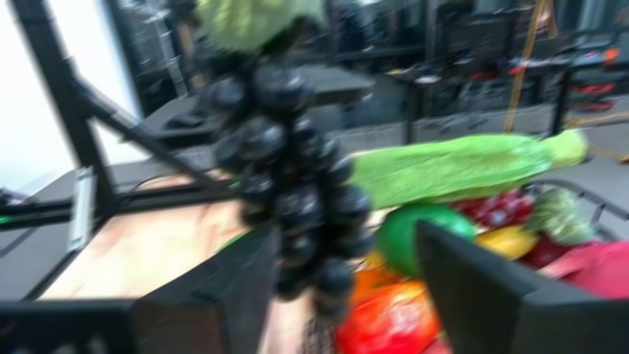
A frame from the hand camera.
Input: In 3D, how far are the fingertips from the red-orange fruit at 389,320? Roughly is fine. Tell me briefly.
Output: Close to 0.14 meters.
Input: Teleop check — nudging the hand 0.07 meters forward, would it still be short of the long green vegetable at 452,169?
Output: yes
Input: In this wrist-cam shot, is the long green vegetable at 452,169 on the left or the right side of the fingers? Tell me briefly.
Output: My answer: right.
